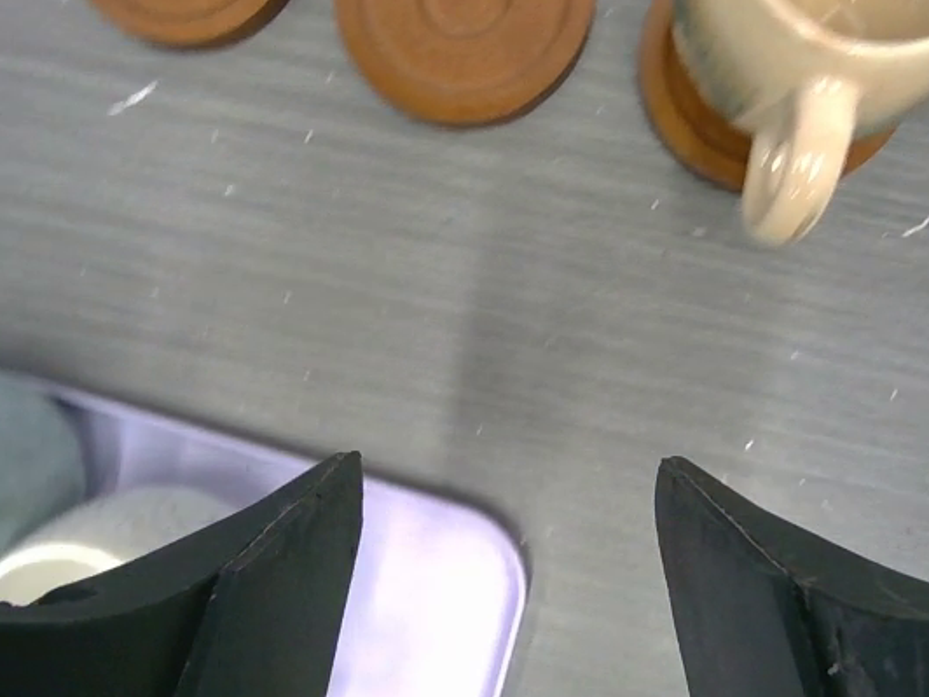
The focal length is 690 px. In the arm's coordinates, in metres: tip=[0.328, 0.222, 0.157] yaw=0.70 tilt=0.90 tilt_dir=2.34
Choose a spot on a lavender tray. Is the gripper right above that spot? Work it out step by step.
Lavender tray: pixel (439, 586)
Going straight down, the gripper lands at: (540, 439)
Offset right in the picture ≈ -0.044 m
Offset up in the picture ≈ -0.063 m
Picture right, in the arm's axes = (cos(yaw), sin(yaw)) = (cos(0.70), sin(0.70)) = (0.765, 0.644)
Picture up, in the arm's axes = (-sin(yaw), cos(yaw)) = (-0.644, 0.765)
Move = offset right × picture right + offset up × picture up = -0.044 × (0.765, 0.644) + (-0.063) × (-0.644, 0.765) = (0.007, -0.077) m
Target = tip + move = (0.328, 0.222) + (0.007, -0.077) = (0.335, 0.145) m
Distance to move = √(0.007² + (-0.077)²) = 0.077 m
Lined up (within 0.02 m)? 0.077 ≥ 0.02, so no
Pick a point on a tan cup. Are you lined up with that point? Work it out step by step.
Tan cup: pixel (811, 53)
Going straight down, the gripper lands at: (540, 439)
Offset right in the picture ≈ 0.082 m
Offset up in the picture ≈ 0.113 m
Picture right, in the arm's axes = (cos(yaw), sin(yaw)) = (cos(0.70), sin(0.70)) = (0.765, 0.644)
Picture up, in the arm's axes = (-sin(yaw), cos(yaw)) = (-0.644, 0.765)
Move = offset right × picture right + offset up × picture up = 0.082 × (0.765, 0.644) + 0.113 × (-0.644, 0.765) = (-0.010, 0.139) m
Target = tip + move = (0.328, 0.222) + (-0.010, 0.139) = (0.318, 0.361) m
Distance to move = √((-0.010)² + 0.139²) = 0.139 m
Lined up (within 0.02 m)? 0.139 ≥ 0.02, so no
